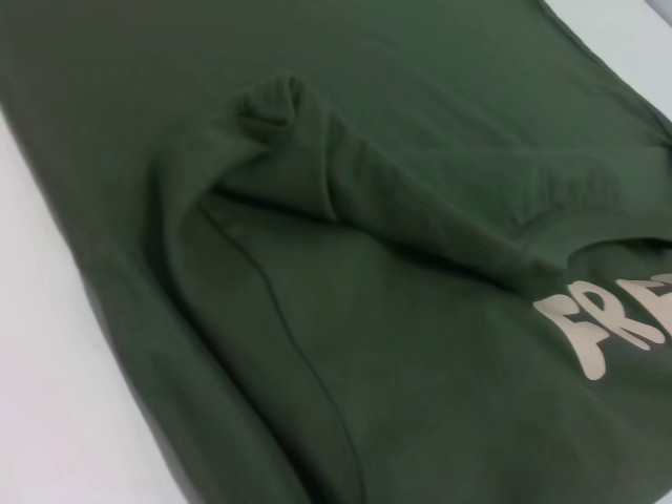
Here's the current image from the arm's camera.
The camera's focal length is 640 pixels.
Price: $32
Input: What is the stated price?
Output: $32
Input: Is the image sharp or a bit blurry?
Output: A bit blurry
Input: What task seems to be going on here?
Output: It looks like a garment is being folded or spread out.
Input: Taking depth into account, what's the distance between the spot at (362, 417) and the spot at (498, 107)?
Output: approximately 27.6 centimetres
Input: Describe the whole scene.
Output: A dark green garment lies on a white surface, with part of it folded over and wrinkled. Pale letters are printed near its neckline and run off the right side of the view.
